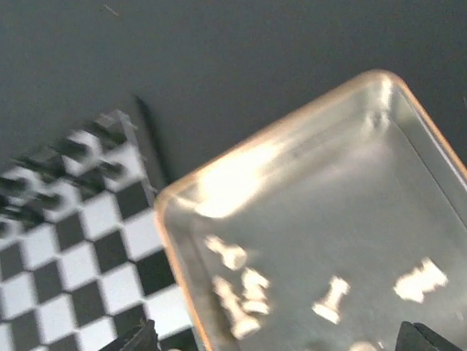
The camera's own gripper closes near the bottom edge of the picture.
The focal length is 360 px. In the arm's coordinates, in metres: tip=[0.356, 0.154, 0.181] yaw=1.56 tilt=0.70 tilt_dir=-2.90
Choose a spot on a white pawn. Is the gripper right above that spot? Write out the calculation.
White pawn: at (324, 308)
Where the gripper would land: (323, 316)
Error right in the picture ≈ 0.000 m
Error up in the picture ≈ 0.005 m
Picture right, in the arm's axes = (cos(yaw), sin(yaw)) = (cos(1.56), sin(1.56)) = (0.011, 1.000)
Picture up, in the arm's axes = (-sin(yaw), cos(yaw)) = (-1.000, 0.011)
Move = error right × picture right + error up × picture up = 0.000 × (0.011, 1.000) + 0.005 × (-1.000, 0.011) = (-0.005, 0.000) m
New position = tip + move = (0.356, 0.154) + (-0.005, 0.000) = (0.351, 0.154) m
Length of the move = √((-0.005)² + 0.000²) = 0.005 m
Lined up (within 0.02 m)? 0.005 < 0.02, so yes
